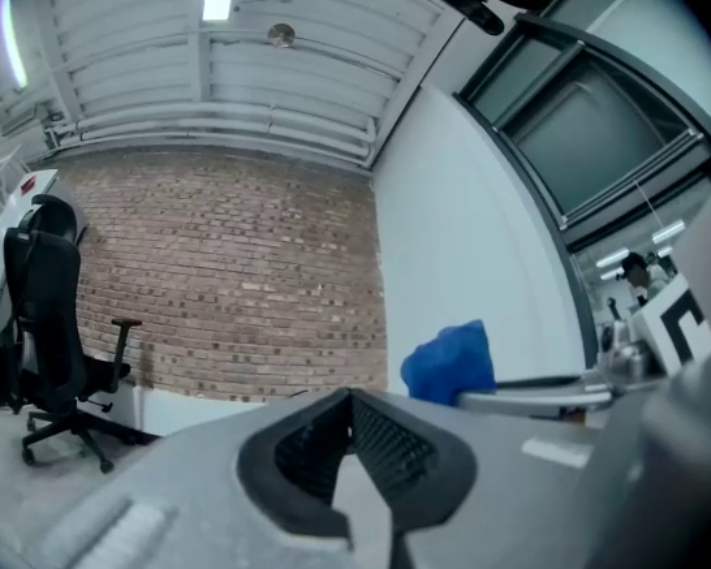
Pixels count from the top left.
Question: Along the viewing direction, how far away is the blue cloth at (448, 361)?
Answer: 0.15 meters.

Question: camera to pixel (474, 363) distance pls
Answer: 0.14 meters.

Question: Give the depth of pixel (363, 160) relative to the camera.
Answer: 1.80 meters.

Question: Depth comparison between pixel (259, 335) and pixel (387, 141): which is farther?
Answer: Pixel (387, 141).

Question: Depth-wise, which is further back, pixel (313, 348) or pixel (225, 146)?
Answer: Pixel (225, 146).

